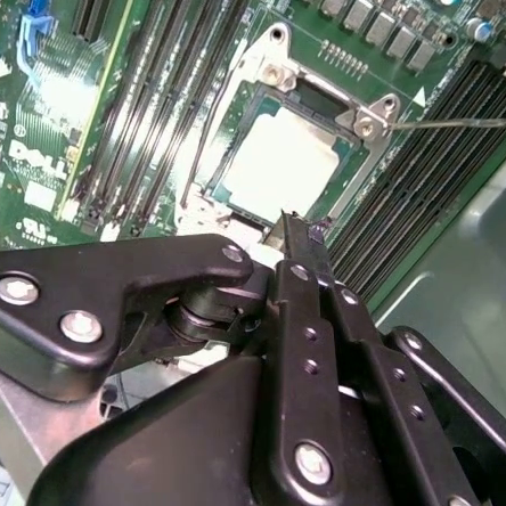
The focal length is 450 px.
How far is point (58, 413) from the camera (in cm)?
6.8
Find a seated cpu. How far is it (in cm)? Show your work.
Position in the image: (284, 165)
Opposite edges: (255, 213), (308, 123)
Size in pixels = √((308 − 255)² + (213 − 123)²) = 104 px
Real size ≈ 4.8 cm
Distance = focal length × real size / size in pixels = 450 × 4.8 / 104 = 20.8 cm
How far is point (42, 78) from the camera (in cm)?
18.7
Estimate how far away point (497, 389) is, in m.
0.17
